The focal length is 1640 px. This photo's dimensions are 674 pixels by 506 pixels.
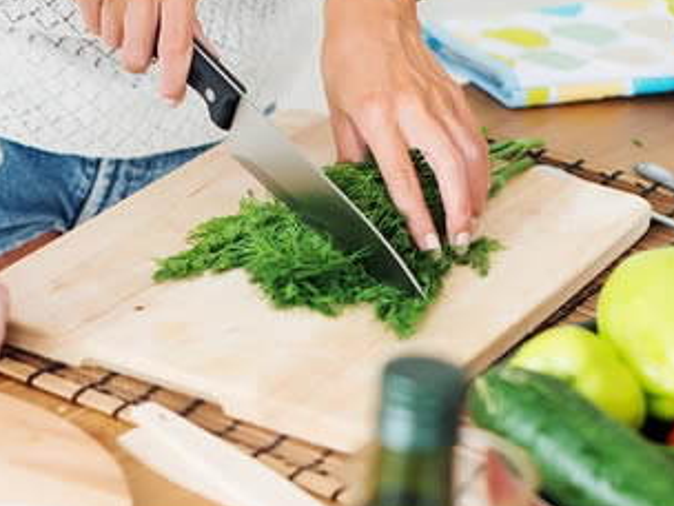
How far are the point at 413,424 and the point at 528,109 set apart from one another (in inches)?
46.8

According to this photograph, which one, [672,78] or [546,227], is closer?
[546,227]

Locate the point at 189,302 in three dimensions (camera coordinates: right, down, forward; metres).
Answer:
(-0.12, 0.04, 1.28)

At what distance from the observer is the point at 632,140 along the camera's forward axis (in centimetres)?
169

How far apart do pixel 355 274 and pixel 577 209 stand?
260mm

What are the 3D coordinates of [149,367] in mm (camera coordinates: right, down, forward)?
(-137, 84, 1195)

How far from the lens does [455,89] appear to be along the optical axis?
1.49 meters

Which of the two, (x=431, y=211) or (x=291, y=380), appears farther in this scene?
(x=431, y=211)

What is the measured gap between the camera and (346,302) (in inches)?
50.3

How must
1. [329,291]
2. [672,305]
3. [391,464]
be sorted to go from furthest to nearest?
[329,291]
[672,305]
[391,464]

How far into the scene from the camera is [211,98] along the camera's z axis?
4.33ft

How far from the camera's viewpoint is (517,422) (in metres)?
0.93

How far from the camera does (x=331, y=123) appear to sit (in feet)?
5.02

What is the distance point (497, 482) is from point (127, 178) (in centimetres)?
97

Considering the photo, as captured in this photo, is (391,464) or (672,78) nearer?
(391,464)

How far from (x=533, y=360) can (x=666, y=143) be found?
722 mm

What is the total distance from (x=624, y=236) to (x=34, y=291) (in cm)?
51

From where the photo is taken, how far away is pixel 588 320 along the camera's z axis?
4.13 feet

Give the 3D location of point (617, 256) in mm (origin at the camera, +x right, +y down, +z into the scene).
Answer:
(240, 3, 1431)

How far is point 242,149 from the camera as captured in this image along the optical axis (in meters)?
1.35

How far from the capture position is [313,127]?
1644 mm

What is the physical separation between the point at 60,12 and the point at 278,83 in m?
0.31

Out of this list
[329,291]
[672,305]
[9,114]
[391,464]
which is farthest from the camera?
[9,114]
